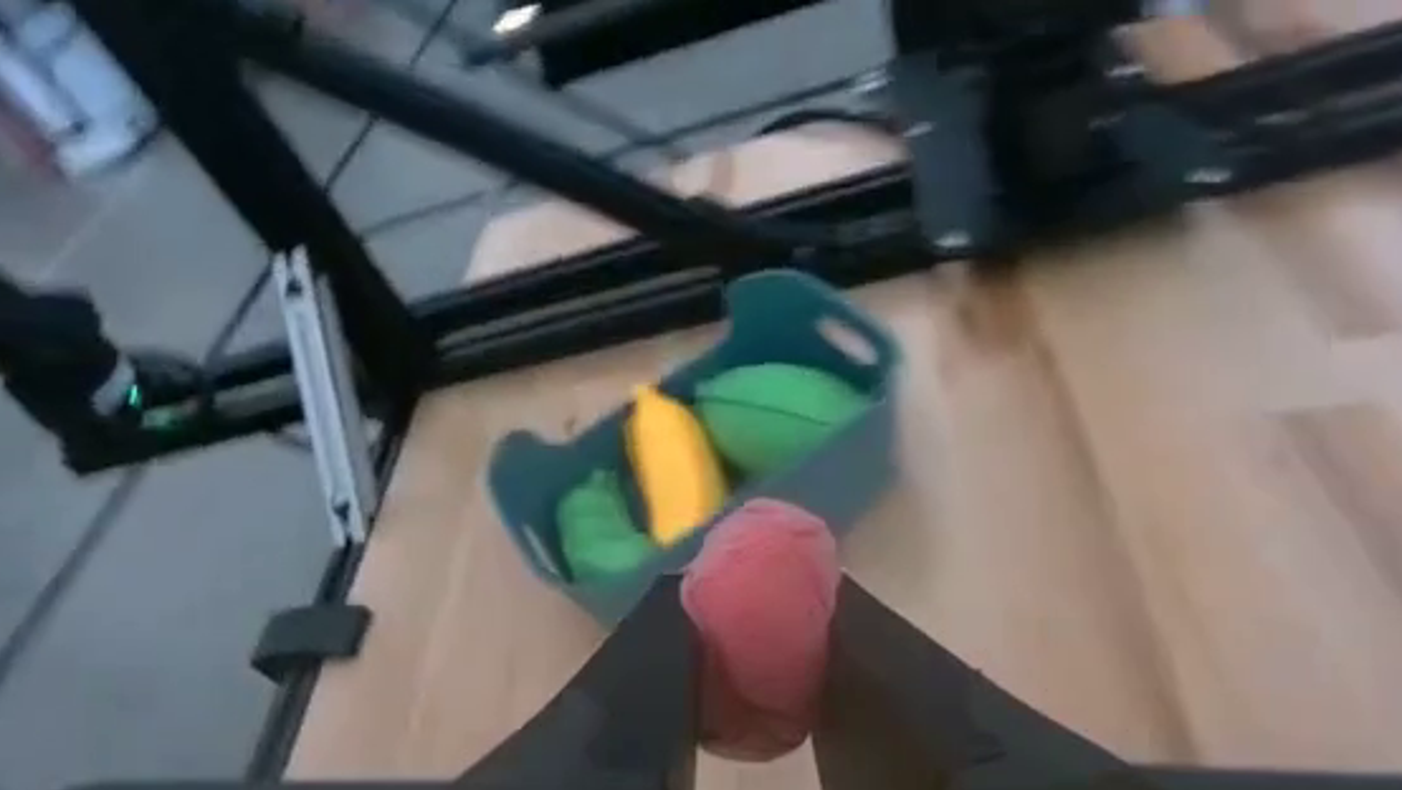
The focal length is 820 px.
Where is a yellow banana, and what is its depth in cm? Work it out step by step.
Location: (669, 459)
Edges: (630, 472), (715, 448)
Span in pixels = √((715 − 630)² + (472 − 448)²) = 88 px
Real span ≈ 3.6 cm
Distance from the camera = focal length × real span / span in pixels = 820 × 3.6 / 88 = 33.5 cm
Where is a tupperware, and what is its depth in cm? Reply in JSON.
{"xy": [864, 345], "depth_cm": 33.2}
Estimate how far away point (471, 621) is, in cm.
36.1
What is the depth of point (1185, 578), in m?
0.265
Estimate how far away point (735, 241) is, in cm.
40.1
